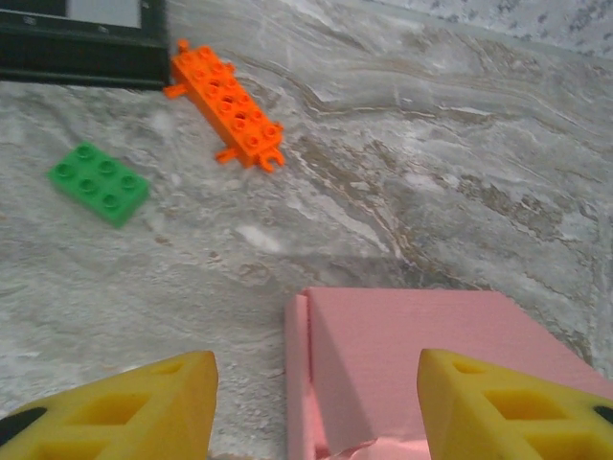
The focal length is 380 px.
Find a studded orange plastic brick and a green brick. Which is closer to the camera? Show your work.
Studded orange plastic brick: at (252, 138), depth ≈ 27.1 cm
Green brick: at (92, 177), depth ≈ 22.6 cm
Compare the depths: 22.6 < 27.1
Closer to the camera: green brick
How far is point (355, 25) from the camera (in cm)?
37.4
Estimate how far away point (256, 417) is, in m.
0.23
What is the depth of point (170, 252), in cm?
24.5
